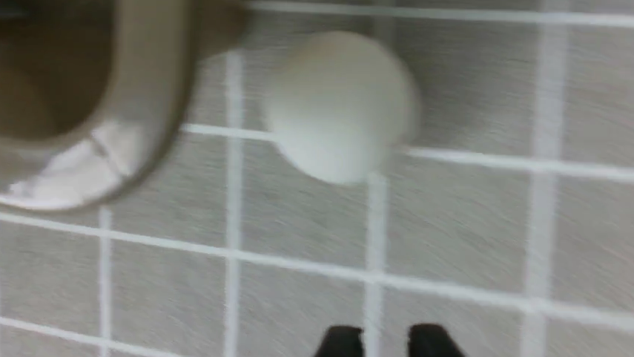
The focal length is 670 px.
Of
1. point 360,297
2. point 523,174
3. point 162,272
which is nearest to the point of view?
point 523,174

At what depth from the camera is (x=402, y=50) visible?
0.20 meters

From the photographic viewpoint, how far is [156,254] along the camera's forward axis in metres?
0.23

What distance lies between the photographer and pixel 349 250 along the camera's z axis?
0.690ft

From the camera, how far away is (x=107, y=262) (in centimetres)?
24.3

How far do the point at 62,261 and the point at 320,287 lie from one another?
0.10 metres

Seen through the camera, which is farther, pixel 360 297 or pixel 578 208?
pixel 360 297

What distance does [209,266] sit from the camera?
228 mm

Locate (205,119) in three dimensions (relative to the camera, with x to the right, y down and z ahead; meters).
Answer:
(-0.036, -0.019, 0.223)

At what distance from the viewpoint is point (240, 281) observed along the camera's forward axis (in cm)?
22.5

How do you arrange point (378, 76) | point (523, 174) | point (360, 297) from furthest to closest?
point (360, 297)
point (523, 174)
point (378, 76)

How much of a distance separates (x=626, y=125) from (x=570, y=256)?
0.04 meters

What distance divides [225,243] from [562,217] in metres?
0.11

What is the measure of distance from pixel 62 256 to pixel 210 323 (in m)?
0.06

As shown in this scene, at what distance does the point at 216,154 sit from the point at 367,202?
0.05 metres

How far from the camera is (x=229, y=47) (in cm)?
21.7

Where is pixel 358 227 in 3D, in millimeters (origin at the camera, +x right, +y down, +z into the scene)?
(13, 15, 208)

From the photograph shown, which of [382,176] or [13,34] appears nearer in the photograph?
[382,176]

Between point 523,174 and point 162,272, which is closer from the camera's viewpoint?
point 523,174

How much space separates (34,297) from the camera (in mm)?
257

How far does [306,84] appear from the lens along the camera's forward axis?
17.3 cm

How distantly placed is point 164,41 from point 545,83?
10.8cm

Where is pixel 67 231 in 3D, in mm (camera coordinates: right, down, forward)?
(-89, 19, 247)
